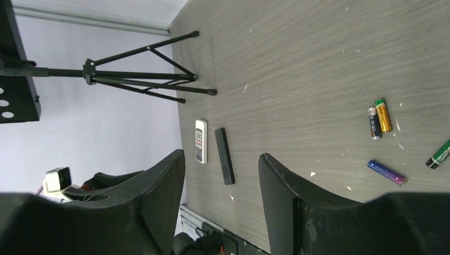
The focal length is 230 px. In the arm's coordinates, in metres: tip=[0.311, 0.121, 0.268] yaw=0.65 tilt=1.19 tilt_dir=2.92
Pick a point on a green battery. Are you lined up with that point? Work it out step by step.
Green battery: pixel (438, 158)
Spot straight below the gripper: (397, 133)
Error right in the picture ≈ 0.043 m
Error up in the picture ≈ -0.023 m
Picture right, in the arm's axes = (cos(yaw), sin(yaw)) = (cos(0.65), sin(0.65)) = (0.796, 0.605)
Picture up, in the arm's axes = (-sin(yaw), cos(yaw)) = (-0.605, 0.796)
Move = error right × picture right + error up × picture up = 0.043 × (0.796, 0.605) + (-0.023) × (-0.605, 0.796) = (0.048, 0.008) m
Target = tip + move = (0.311, 0.121) + (0.048, 0.008) = (0.359, 0.129) m
Distance to move = √(0.048² + 0.008²) = 0.049 m
Lined up (within 0.02 m)? 0.049 ≥ 0.02, so no
